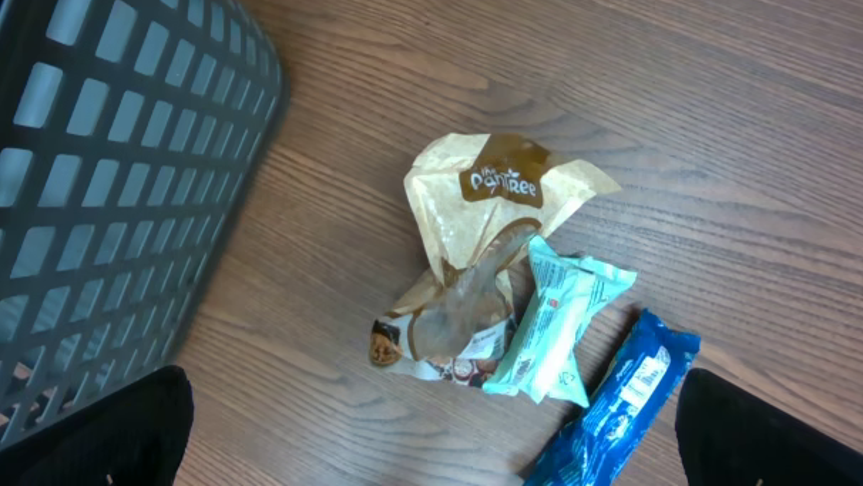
[request] fingertips to the teal packet at (580, 284), forward component along the gripper's pointing direction only? No need to be exact.
[reply] 21 cm
[request] Sideways move to line up with the tan packet at (492, 187), please. No need to be exact.
[reply] Right 4 cm
[request] How far is the blue bar wrapper at (584, 459) from my fingertips? No need to be exact.
[reply] 30 cm
[request] Looking at the image, does the teal packet at (580, 284) sit to the right of the end effector? (Y/N)
[reply] Y
[request] How far into the scene is the tan packet at (492, 187), counting from the camera? No need to be exact.
[reply] 31 cm
